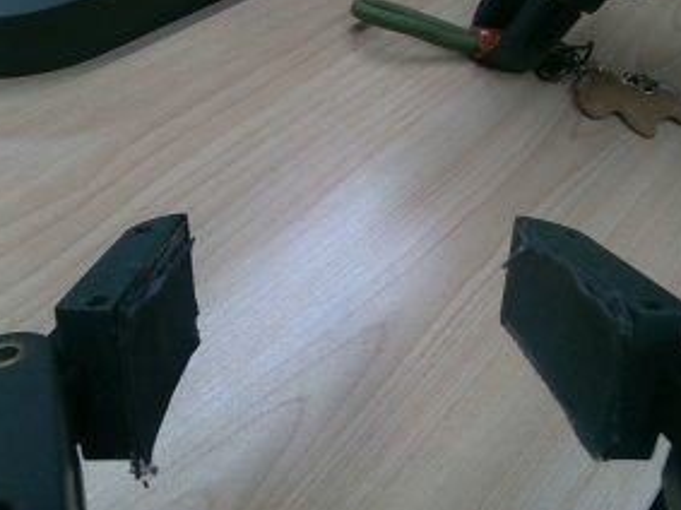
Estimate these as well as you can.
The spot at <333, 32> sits 27.3 cm from the camera.
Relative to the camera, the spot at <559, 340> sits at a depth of 9.2 cm.
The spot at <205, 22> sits 26.6 cm from the camera.
